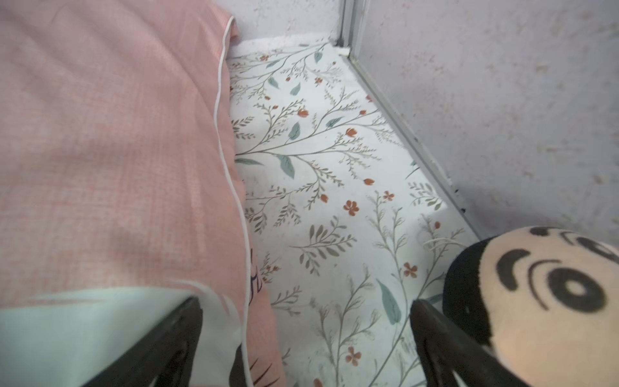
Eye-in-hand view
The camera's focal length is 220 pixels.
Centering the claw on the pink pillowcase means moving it 97 millimetres left and 59 millimetres up.
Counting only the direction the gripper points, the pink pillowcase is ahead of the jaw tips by 41 millimetres.
